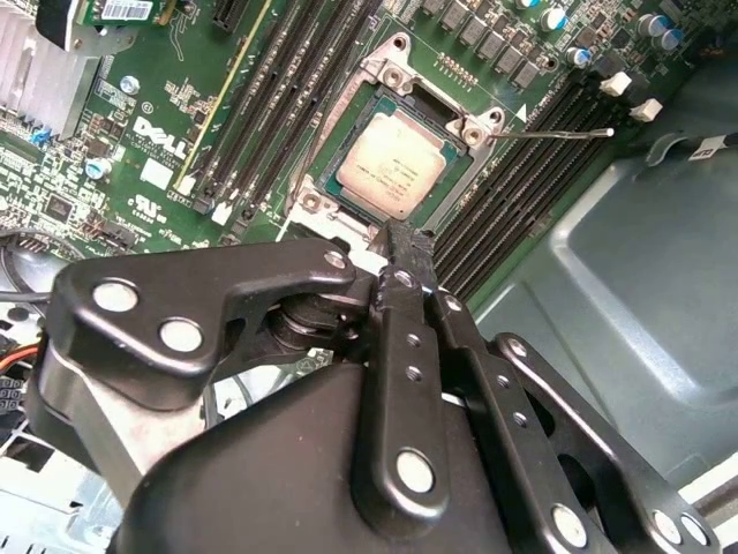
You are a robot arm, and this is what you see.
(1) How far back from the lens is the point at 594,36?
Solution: 19.8 centimeters.
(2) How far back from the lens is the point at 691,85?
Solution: 20.5 centimeters.
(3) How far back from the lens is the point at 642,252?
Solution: 19.0 centimeters.
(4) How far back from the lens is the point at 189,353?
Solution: 6.7 centimeters.
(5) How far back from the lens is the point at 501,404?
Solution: 8.7 centimeters.
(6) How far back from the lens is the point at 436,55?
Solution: 20.3 centimeters.
